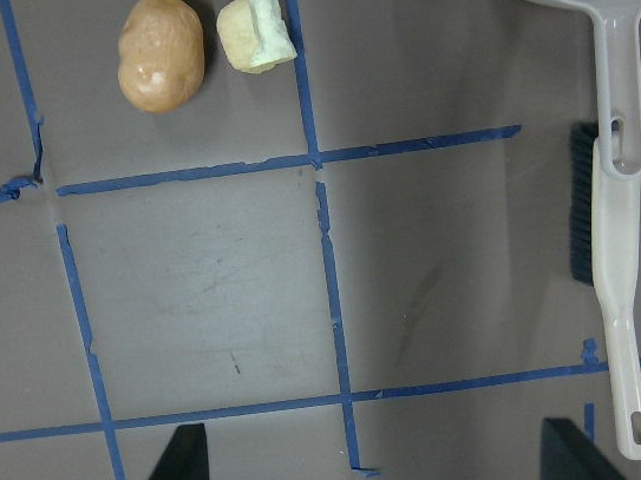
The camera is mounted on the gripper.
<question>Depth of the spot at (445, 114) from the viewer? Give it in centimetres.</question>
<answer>Somewhere near 47.9 centimetres.</answer>
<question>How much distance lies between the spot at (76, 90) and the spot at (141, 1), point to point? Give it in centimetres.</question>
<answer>10.3 centimetres or so.</answer>
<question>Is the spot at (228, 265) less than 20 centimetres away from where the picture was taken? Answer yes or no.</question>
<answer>no</answer>
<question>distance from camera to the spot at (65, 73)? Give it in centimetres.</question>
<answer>Looks like 47.4 centimetres.</answer>
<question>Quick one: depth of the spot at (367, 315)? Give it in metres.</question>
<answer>Maybe 0.522 metres.</answer>
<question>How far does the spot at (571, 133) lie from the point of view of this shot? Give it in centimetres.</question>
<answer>Looks like 48.3 centimetres.</answer>
